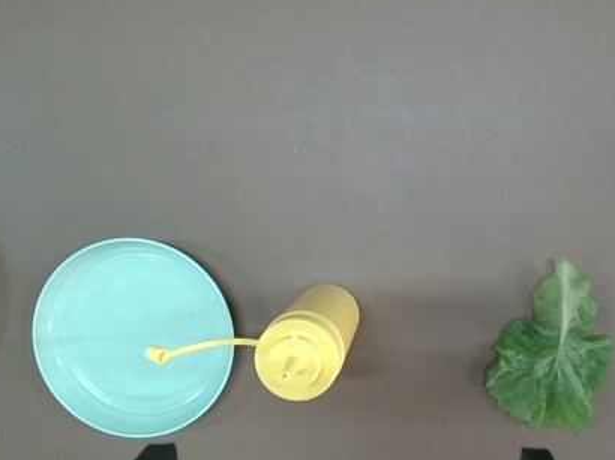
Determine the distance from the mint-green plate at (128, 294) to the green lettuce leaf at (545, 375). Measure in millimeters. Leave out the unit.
418

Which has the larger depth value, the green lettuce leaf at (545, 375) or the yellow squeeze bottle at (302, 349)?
green lettuce leaf

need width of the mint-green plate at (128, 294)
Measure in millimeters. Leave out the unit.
180

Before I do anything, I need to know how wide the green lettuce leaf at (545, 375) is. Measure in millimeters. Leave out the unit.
107

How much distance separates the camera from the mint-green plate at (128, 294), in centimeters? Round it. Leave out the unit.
57

